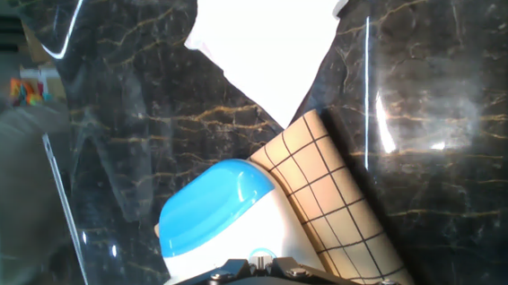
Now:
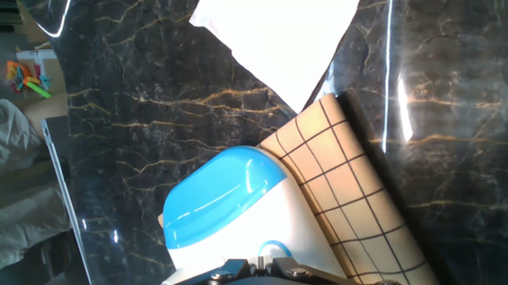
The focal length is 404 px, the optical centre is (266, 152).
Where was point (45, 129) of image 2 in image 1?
[47, 144]
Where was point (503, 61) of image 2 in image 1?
[466, 81]
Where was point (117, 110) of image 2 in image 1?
[116, 126]
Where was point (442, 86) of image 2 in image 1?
[413, 104]
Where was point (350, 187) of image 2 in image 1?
[333, 197]
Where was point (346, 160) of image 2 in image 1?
[329, 172]
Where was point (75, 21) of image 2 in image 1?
[78, 43]
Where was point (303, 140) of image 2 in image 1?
[289, 153]
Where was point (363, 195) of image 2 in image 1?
[345, 205]
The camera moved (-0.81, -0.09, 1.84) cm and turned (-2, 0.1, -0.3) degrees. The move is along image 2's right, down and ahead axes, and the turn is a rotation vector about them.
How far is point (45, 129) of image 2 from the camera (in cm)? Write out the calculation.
Same point in image 1: (47, 144)
Lens distortion: small
Corrected for the turn = (47, 144) rotated by (2, -0.1, 0.3) degrees = (46, 129)
Shift in x = 46 − 45 = 1 px, too small to triangulate
Depth ≈ 61.1 cm
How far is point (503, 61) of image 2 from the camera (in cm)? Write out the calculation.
Same point in image 1: (466, 81)
Lens distortion: small
Corrected for the turn = (466, 81) rotated by (2, -0.1, 0.3) degrees = (467, 67)
Shift in x = 467 − 503 = -36 px
Pixels from centre = 467 − 266 = 201 px
Depth = (focal length × move right − pixels from centre × move ahead) ÷ shift = (404 × (-0.81) − 201 × 1.84) ÷ (-36) = (-327.24 − 369.84) ÷ (-36) = -697.08 ÷ (-36) = 19.4 cm
